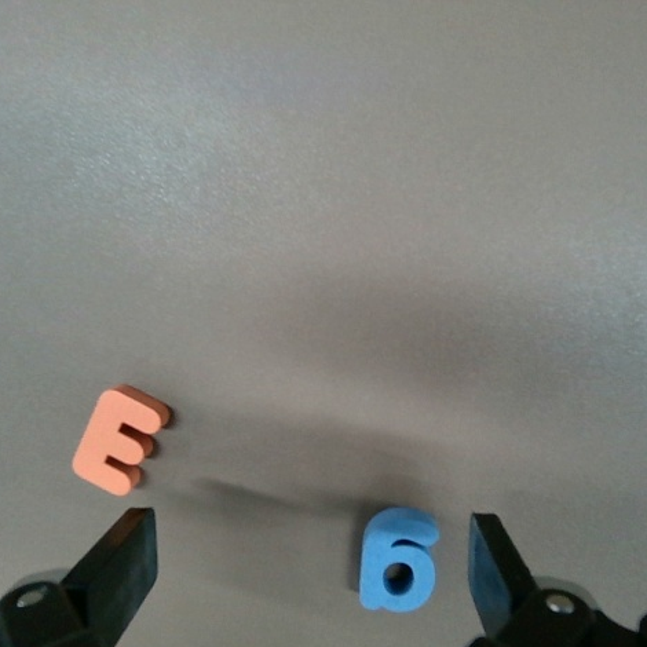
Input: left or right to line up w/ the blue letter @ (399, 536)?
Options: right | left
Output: right
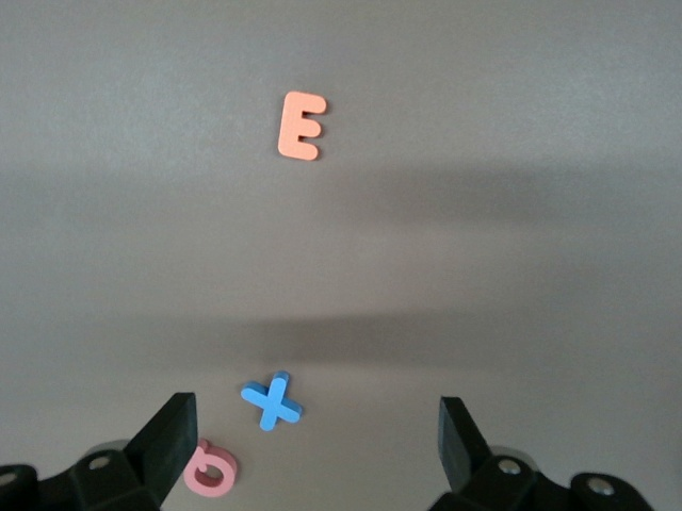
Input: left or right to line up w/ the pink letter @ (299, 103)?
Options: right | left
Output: left
